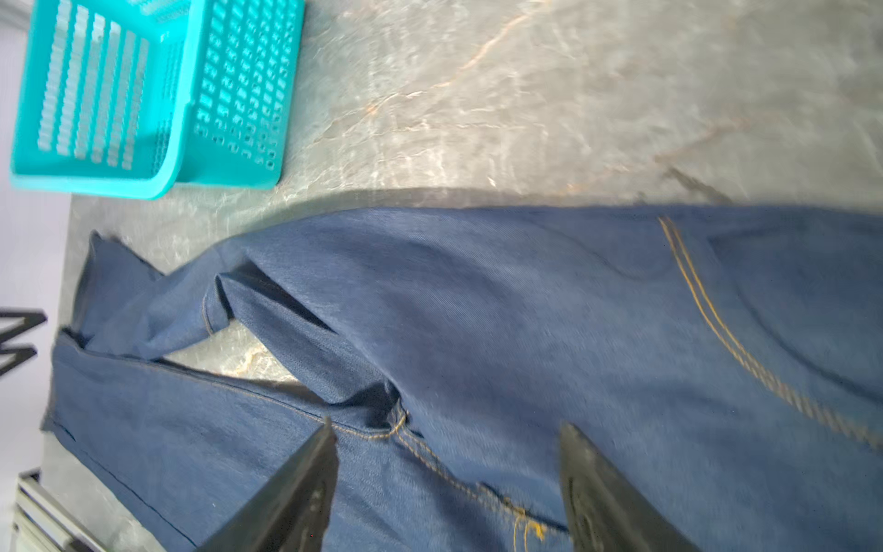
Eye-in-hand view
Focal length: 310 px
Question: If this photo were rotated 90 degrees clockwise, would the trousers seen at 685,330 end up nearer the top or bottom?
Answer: Bottom

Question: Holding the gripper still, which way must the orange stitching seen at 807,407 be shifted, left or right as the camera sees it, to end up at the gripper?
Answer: Left

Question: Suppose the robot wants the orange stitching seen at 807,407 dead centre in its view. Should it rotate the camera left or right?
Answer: Right

